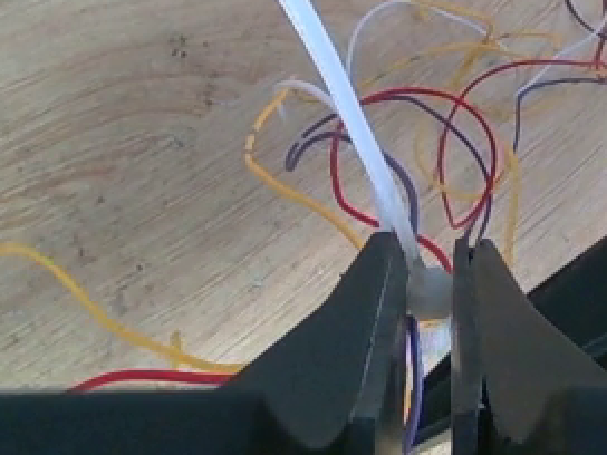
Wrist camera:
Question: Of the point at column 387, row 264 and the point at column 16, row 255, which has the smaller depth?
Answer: point at column 387, row 264

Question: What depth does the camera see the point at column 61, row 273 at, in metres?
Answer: 0.292

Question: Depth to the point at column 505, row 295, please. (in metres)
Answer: 0.109

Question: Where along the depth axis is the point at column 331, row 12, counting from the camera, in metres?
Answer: 0.367

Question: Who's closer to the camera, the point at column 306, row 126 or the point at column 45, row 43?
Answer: point at column 45, row 43

